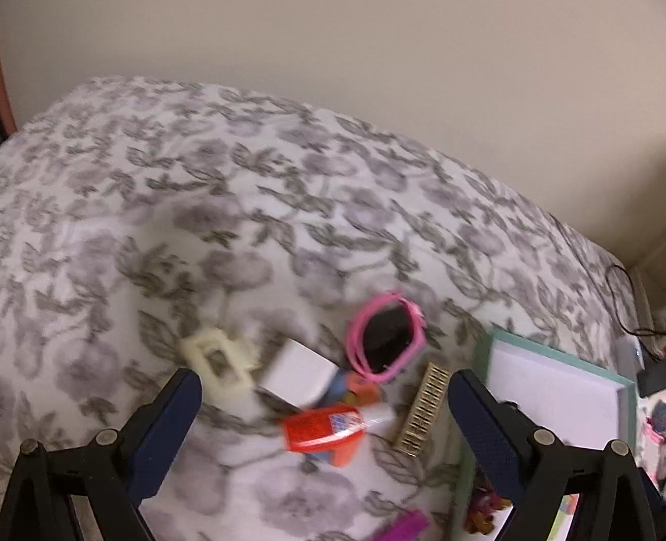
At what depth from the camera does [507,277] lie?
1.097ft

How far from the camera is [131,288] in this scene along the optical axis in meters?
0.243

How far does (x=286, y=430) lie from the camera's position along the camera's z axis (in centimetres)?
17.7

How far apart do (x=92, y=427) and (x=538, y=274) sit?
515 millimetres

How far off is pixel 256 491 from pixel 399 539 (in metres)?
0.115

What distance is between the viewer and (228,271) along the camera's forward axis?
27.3 cm

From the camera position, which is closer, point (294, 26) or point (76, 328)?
point (76, 328)

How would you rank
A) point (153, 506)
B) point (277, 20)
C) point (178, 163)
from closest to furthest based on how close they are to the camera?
point (153, 506)
point (178, 163)
point (277, 20)

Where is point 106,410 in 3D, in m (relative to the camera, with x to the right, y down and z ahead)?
(-0.180, 0.109, 0.181)

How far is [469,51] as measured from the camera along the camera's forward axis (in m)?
0.337

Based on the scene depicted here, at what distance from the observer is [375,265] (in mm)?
306

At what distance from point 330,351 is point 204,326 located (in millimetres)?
107

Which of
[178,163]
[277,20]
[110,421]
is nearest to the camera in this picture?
[110,421]

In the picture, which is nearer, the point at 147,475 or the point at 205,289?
the point at 147,475

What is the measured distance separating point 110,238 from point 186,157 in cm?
14.6

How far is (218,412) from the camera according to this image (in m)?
0.206

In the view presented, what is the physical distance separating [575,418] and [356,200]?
369 mm

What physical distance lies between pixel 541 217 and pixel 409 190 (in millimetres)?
253

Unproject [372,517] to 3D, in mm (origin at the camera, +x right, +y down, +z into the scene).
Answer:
(32, 186, 181)

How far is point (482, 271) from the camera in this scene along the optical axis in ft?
1.079

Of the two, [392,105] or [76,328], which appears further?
[392,105]

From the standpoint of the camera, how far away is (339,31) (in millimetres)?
372

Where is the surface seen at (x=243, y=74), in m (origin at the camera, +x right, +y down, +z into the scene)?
(-0.153, -0.349, 0.456)
